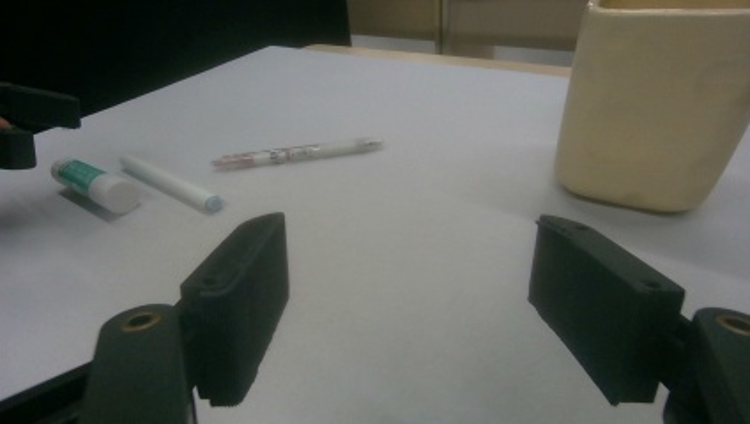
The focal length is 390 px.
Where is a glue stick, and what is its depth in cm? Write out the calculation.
Pixel: (108, 189)
Opposite edges: (89, 196), (102, 169)
Size in pixels = √((102 - 89)² + (196 - 169)²) = 30 px
True size ≈ 2.3 cm
Depth = focal length × true size / size in pixels = 390 × 2.3 / 30 = 29.9 cm
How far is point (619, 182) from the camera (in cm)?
22.9
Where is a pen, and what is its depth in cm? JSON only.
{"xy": [275, 156], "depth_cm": 32.8}
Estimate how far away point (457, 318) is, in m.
0.189
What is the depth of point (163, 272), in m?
0.237
